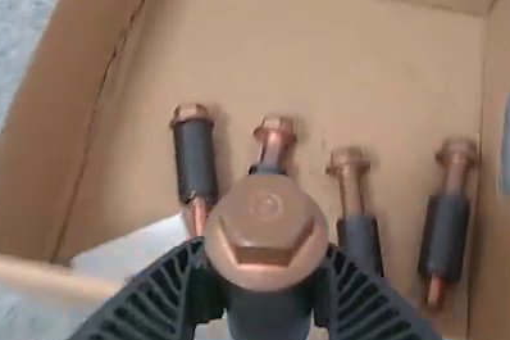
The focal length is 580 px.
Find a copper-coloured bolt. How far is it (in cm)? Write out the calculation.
Pixel: (276, 134)
Edges: (260, 143), (294, 143)
Size in pixels = 294 - 260 = 34 px
Physical size ≈ 1.6 cm
Depth = focal length * physical size / size in pixels = 580 * 1.6 / 34 = 27.3 cm
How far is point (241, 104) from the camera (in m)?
0.30
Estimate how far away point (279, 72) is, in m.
0.30
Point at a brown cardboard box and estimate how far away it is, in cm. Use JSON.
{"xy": [374, 13], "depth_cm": 32.1}
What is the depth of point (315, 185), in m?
0.28
